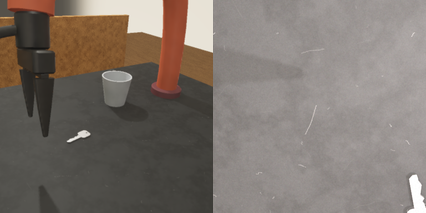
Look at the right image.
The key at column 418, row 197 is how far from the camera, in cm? 20.2 centimetres.
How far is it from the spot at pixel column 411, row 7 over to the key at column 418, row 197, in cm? 14.4 centimetres.
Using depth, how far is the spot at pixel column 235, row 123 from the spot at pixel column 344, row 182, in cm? 10.5 centimetres.
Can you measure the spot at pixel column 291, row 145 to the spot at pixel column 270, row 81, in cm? 5.6 centimetres.
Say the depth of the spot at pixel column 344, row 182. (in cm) 21.6 centimetres.
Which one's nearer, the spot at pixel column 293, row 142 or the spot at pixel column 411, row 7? The spot at pixel column 411, row 7.
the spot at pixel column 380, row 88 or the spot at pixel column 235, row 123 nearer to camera The spot at pixel column 380, row 88.
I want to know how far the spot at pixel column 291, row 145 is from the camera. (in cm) 21.4 centimetres.
